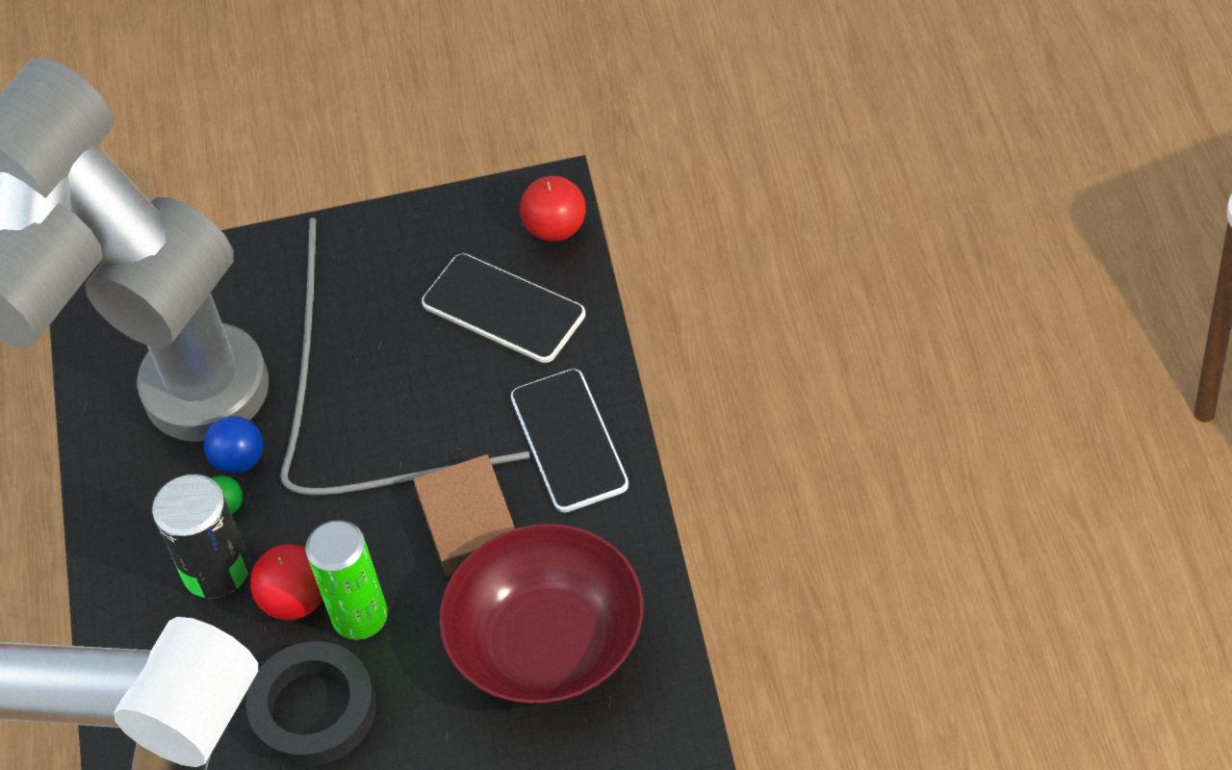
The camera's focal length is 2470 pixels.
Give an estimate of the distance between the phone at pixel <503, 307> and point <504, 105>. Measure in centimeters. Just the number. 139
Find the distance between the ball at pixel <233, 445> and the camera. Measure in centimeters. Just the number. 238
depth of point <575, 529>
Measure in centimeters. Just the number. 229
